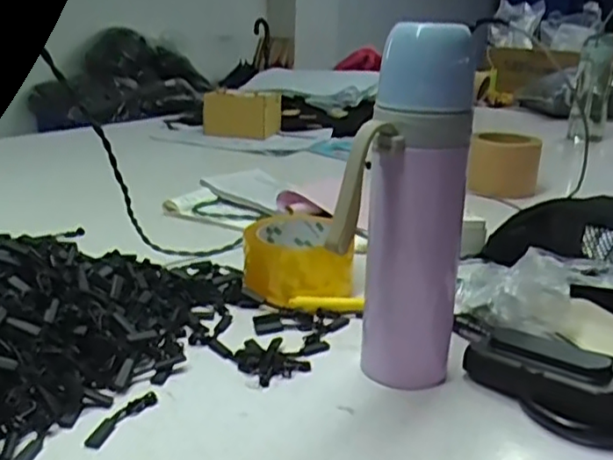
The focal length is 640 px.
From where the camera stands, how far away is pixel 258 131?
124.0 centimetres

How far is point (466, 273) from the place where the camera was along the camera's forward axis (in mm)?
668

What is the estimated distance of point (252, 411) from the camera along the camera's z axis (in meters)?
0.427

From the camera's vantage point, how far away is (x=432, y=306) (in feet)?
1.512

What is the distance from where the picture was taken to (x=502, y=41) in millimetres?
1713

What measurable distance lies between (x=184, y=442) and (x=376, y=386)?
13.9cm

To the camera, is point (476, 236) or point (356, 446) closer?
point (356, 446)

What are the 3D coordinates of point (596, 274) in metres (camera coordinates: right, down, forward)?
(0.240, 0.037, 0.531)

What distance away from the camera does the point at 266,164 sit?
3.696 feet

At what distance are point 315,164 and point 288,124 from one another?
248 millimetres

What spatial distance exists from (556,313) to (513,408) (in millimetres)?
109

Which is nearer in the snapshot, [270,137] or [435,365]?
[435,365]

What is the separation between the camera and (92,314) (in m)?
0.478

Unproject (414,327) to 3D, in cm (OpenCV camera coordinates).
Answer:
(7.8, 7.1, 46.3)

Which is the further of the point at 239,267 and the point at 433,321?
the point at 239,267

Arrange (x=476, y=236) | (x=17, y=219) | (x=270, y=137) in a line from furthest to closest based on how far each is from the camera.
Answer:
(x=270, y=137) > (x=17, y=219) > (x=476, y=236)

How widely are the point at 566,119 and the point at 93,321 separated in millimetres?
1270

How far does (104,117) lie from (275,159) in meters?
1.467

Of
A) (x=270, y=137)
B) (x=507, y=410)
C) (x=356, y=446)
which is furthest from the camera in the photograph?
(x=270, y=137)

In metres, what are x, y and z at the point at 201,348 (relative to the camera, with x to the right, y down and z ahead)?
(-0.081, 0.092, 0.499)

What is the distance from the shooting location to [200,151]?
3.866 ft

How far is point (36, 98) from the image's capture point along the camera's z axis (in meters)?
2.347

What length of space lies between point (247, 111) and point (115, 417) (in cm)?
88.1
